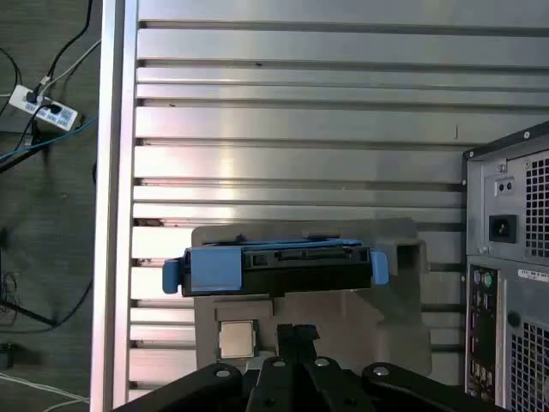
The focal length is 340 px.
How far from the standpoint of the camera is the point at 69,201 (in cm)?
117.0

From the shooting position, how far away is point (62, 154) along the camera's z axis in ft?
3.849

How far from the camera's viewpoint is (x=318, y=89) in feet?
1.119

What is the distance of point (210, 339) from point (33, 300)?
114.6cm

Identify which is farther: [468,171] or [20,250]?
[20,250]

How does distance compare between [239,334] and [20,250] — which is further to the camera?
[20,250]

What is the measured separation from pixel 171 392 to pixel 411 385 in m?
0.070

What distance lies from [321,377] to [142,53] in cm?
34.9

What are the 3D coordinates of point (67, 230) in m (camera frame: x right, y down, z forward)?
(-0.709, 0.071, 1.166)

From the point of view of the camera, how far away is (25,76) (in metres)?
1.184

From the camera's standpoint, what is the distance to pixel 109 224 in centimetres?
33.5

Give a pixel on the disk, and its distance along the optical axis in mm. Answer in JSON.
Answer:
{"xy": [274, 269], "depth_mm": 180}

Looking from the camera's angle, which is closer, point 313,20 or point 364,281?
point 364,281

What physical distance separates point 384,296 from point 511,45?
28.5 cm

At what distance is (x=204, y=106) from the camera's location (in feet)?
1.122

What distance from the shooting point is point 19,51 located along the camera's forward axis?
1190 millimetres

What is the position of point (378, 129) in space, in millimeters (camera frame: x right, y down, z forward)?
(106, -81, 339)

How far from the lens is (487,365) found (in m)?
0.289
